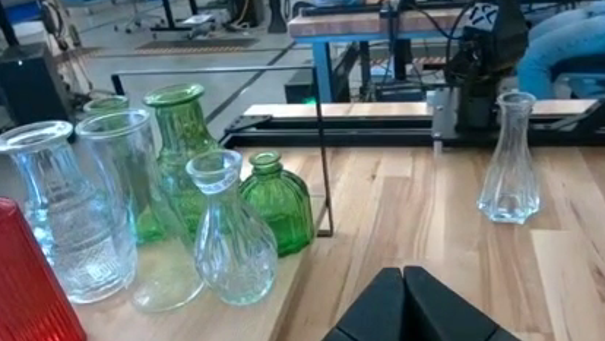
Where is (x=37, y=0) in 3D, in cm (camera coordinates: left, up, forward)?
(233.8, 149.8, 465.4)

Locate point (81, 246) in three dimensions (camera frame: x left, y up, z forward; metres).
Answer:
(0.164, -0.058, 0.372)

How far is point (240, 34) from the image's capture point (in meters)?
5.53

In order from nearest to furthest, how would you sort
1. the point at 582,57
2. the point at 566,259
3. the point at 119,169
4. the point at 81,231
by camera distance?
the point at 119,169, the point at 81,231, the point at 566,259, the point at 582,57

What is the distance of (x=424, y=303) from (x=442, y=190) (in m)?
0.50

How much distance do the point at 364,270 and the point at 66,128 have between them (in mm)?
272

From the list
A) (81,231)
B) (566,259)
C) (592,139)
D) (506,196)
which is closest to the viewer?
(81,231)

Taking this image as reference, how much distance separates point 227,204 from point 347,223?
0.732ft

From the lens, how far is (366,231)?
0.50 meters

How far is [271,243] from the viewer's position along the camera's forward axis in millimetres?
366

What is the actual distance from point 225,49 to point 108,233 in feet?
15.99

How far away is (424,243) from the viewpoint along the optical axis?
472 mm

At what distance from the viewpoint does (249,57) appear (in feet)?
15.10

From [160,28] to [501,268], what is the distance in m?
5.75

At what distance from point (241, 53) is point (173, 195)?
4576 mm

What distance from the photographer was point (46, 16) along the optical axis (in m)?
4.75

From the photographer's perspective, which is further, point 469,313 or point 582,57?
point 582,57

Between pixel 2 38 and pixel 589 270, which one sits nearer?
pixel 589 270

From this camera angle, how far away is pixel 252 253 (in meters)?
0.35

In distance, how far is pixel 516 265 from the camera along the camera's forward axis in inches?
16.50

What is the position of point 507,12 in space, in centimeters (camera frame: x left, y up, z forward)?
(-24.9, 19.1, 56.0)

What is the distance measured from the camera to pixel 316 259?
1.554ft

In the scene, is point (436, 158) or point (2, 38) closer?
point (436, 158)
